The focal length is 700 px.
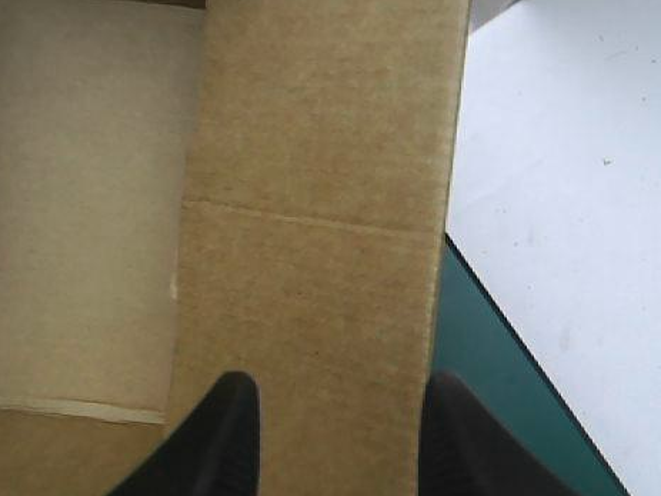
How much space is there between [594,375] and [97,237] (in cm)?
24.9

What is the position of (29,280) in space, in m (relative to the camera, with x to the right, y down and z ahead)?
(-0.107, 0.012, 0.252)

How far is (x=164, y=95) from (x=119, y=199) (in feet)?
0.132

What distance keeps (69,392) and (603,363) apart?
0.251 meters

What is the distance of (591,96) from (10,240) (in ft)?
0.874

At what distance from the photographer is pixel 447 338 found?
31.9 cm

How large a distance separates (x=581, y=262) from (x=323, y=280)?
221 millimetres

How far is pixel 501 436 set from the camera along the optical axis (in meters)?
0.096

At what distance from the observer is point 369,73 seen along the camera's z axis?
0.161 meters

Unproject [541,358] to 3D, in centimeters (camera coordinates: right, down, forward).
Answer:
(10.6, 5.5, 35.8)

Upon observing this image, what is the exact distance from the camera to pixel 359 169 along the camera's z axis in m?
0.163

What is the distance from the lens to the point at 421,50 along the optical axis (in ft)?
0.508

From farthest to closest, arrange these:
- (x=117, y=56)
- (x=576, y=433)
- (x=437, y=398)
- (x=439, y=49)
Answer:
1. (x=576, y=433)
2. (x=117, y=56)
3. (x=439, y=49)
4. (x=437, y=398)

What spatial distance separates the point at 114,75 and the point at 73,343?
0.316ft

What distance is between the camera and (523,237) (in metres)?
0.349

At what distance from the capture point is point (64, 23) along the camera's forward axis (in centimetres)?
24.5

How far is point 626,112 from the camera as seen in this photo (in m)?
0.344

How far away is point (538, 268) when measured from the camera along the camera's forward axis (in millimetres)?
351

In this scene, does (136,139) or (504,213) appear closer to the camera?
(136,139)

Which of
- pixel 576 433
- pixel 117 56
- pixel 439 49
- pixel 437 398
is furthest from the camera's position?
pixel 576 433

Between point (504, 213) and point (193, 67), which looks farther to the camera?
point (504, 213)

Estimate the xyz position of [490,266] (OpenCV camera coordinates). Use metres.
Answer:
(0.079, 0.009, 0.351)

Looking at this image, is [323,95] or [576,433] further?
[576,433]
